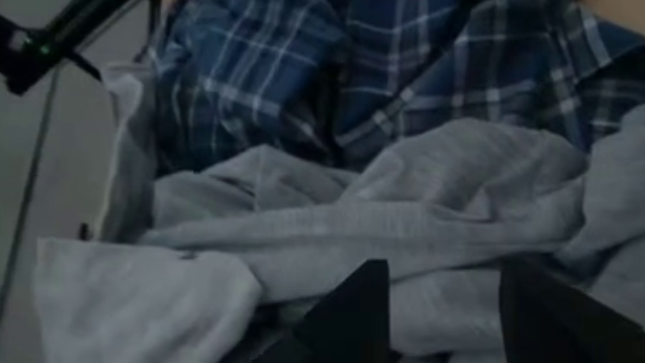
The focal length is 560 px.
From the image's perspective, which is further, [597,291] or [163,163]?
[163,163]

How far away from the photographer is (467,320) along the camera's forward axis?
0.598 ft

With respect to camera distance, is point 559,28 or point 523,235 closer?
point 523,235

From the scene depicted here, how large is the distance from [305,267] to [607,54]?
0.550 feet

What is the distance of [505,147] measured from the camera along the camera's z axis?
0.21m

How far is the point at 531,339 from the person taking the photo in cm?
8.3

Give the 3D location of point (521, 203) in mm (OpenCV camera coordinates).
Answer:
(73, 8, 200)

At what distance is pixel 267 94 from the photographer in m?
0.27

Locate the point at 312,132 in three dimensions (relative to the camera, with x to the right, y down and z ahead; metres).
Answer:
(-0.004, -0.024, 0.275)

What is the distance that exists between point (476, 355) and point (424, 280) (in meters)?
0.03

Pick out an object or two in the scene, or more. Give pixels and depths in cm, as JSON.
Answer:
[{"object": "grey garment", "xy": [491, 216], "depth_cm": 19.8}]

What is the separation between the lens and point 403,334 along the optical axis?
0.19m

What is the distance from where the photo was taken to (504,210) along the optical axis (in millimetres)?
199

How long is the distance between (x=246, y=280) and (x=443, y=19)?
0.507 feet

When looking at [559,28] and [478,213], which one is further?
[559,28]

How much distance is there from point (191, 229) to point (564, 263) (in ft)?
0.49

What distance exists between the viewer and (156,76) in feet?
1.29

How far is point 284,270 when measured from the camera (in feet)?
0.69
